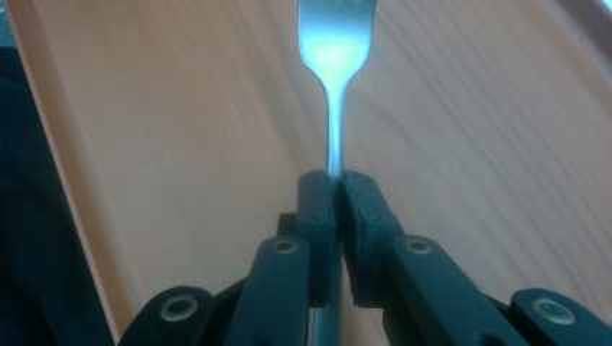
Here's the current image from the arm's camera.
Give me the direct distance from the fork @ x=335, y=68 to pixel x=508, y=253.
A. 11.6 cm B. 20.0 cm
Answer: A.
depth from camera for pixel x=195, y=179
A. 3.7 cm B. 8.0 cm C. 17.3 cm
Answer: C.
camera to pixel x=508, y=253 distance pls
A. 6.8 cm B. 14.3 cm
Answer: B.
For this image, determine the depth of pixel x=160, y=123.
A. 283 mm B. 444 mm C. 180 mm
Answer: C.
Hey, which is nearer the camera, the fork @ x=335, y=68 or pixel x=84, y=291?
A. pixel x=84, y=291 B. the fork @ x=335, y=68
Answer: B.
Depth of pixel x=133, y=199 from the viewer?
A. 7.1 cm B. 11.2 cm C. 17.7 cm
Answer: C.
